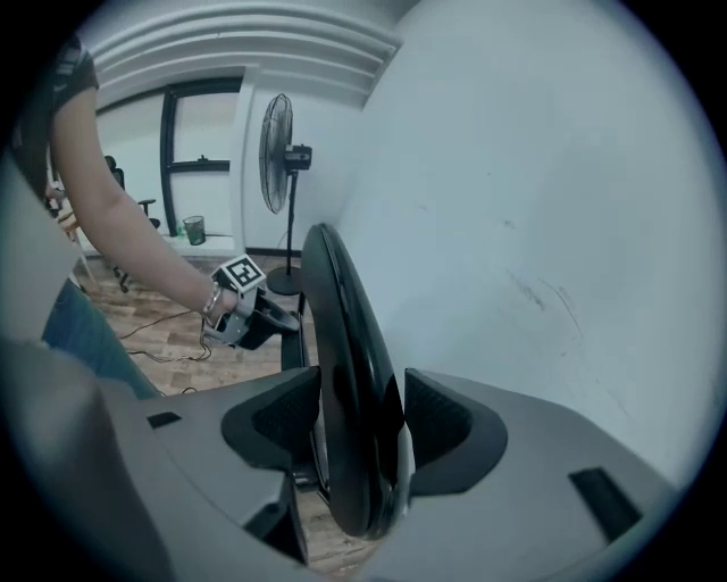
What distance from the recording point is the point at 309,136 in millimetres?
1129

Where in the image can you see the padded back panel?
[340, 331]

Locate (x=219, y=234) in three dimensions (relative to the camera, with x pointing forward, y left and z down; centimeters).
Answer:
(161.6, 165.1, -61.0)

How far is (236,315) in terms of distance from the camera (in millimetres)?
259

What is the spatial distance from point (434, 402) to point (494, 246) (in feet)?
1.195

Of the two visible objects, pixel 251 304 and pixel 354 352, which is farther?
pixel 251 304

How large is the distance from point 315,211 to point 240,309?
1.567 m

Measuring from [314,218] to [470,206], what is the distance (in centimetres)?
157.3

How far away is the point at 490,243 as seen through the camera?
30.8 cm

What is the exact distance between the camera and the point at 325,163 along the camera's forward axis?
1.298 meters

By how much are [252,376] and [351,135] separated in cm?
195.1

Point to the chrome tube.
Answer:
(401, 479)

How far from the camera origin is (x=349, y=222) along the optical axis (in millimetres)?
1259

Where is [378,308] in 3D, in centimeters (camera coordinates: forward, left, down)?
(76.9, -7.8, 9.8)

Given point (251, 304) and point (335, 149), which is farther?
point (335, 149)

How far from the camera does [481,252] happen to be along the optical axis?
0.329 m

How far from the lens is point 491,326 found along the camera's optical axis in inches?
11.78

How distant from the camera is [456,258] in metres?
0.394

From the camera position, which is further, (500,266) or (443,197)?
(443,197)
